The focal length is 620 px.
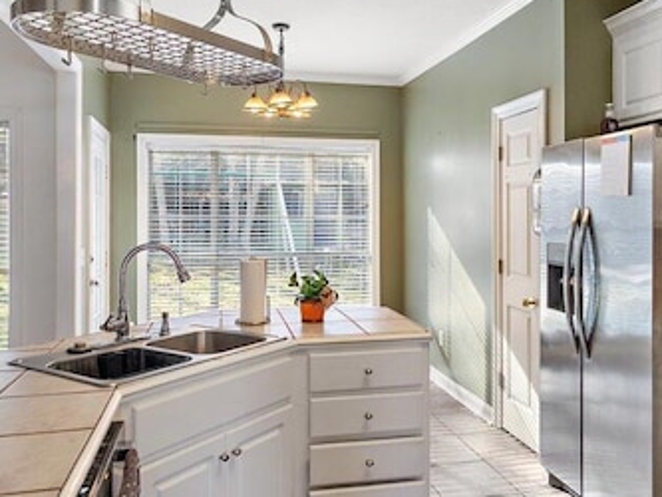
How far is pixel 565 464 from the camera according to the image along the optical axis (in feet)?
9.78

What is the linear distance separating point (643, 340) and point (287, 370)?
1.39 metres

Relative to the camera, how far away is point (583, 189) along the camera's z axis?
9.01 feet

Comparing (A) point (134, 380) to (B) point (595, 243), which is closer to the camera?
(A) point (134, 380)

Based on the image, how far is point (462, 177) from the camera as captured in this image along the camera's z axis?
14.7 ft

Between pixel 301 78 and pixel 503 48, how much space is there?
7.34ft

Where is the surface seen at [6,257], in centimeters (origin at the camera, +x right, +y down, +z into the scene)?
(-194, 5, 378)

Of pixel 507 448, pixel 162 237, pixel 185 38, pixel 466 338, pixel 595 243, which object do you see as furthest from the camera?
pixel 162 237

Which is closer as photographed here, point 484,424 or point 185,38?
point 185,38

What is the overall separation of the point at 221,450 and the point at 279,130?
12.6ft

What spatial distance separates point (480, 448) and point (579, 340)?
1.23 metres

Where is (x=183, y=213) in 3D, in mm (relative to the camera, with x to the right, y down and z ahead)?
(-1307, -321, 5541)

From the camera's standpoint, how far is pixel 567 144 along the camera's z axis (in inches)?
112

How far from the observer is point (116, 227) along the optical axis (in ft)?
17.5

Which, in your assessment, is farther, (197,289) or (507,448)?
(197,289)

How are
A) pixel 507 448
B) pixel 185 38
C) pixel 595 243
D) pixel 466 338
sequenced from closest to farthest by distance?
pixel 185 38
pixel 595 243
pixel 507 448
pixel 466 338

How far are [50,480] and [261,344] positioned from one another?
44.1 inches

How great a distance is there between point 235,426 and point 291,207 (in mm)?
3750

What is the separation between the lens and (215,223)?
221 inches

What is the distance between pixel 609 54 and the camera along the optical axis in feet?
10.4

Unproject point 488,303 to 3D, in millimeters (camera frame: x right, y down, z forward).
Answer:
(1053, 358, 4140)

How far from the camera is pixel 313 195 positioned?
5.75 metres

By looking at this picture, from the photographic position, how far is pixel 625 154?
243cm
